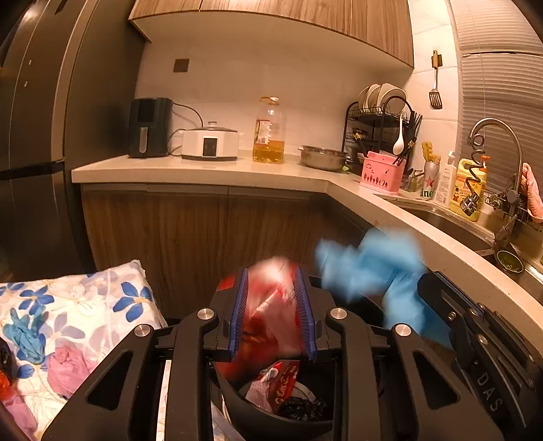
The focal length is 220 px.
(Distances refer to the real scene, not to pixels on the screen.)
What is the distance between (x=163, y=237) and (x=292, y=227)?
1.599 ft

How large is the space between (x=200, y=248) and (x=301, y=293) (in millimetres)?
736

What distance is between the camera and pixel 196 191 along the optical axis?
2.279 feet

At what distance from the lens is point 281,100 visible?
3.705ft

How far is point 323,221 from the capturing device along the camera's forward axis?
809mm

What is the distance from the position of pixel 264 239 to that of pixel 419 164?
2.878ft

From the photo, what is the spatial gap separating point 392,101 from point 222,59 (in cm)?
96.7

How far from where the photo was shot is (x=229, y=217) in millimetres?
748

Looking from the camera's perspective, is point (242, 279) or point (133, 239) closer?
point (242, 279)

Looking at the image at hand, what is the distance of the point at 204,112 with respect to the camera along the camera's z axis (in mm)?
1069

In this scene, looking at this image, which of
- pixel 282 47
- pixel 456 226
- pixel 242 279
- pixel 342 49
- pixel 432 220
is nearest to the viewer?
pixel 242 279

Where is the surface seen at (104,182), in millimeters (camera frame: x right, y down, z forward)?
(-610, -138, 604)

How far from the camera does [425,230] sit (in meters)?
0.34

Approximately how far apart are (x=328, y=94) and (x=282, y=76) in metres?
0.31

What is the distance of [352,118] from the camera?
3.943ft

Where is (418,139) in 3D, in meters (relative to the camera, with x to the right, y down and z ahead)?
(0.784, -0.436, 0.897)

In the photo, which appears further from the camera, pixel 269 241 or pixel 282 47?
pixel 282 47

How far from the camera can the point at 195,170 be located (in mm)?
657

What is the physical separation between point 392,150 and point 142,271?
1.10 metres

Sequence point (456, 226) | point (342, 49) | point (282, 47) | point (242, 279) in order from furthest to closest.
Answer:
point (282, 47)
point (342, 49)
point (456, 226)
point (242, 279)

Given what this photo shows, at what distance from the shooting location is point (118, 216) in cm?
66.4

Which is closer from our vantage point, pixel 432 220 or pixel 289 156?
pixel 432 220

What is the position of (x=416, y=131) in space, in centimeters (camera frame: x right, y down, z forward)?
(78.3, -48.1, 90.3)
